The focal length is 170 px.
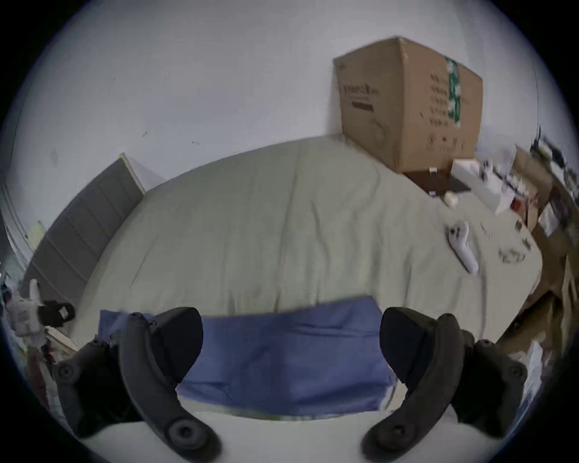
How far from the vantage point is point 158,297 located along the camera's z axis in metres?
0.328

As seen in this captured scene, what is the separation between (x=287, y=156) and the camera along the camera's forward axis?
75.9 cm

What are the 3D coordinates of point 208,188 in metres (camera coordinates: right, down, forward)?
(-0.354, -0.190, 0.685)

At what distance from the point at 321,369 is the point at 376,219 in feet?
1.130

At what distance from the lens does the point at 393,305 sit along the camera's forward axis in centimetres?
24.2

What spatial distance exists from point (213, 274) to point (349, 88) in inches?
39.77

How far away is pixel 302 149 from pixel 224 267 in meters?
0.692

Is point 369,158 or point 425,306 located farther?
point 369,158

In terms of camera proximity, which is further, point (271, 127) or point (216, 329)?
point (271, 127)

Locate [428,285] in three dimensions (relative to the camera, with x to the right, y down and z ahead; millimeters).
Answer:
(267, 102, 246)

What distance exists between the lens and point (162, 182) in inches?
39.95

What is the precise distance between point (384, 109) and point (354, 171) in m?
0.285

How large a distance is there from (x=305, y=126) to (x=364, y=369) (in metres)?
1.127

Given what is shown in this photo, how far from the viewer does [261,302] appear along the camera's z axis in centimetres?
29.5

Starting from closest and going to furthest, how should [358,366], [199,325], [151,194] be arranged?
[199,325] → [358,366] → [151,194]

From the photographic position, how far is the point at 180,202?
66.3 centimetres

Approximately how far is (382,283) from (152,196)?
123.8 cm

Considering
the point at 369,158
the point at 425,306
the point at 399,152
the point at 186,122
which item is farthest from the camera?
the point at 186,122

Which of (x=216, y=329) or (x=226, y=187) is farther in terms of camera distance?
(x=226, y=187)

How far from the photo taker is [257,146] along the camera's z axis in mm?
977

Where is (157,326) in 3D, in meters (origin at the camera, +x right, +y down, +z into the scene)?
(-0.057, 0.041, 0.052)

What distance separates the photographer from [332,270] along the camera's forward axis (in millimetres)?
316

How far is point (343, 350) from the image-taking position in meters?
0.206
